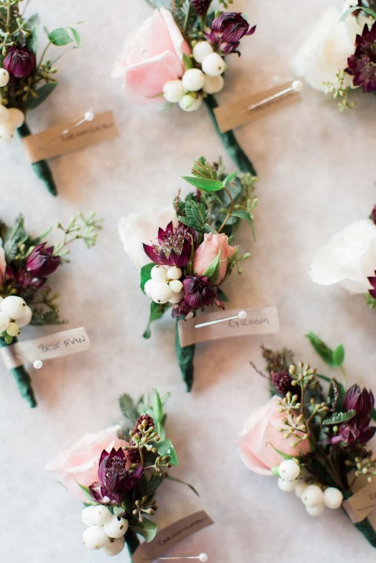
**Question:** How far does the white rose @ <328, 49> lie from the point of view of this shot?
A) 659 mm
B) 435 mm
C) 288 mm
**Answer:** B

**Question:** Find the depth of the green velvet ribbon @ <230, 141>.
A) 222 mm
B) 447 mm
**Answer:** B

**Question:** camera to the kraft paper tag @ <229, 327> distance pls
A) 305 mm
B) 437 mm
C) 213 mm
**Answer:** B

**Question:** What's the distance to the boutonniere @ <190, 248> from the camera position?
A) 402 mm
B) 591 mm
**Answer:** A

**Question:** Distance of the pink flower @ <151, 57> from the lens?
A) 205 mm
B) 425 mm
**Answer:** B

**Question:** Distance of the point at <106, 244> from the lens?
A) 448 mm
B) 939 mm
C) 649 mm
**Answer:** A

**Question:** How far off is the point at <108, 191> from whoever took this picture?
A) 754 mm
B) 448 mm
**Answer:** B

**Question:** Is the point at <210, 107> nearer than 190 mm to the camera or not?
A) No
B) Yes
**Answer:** A

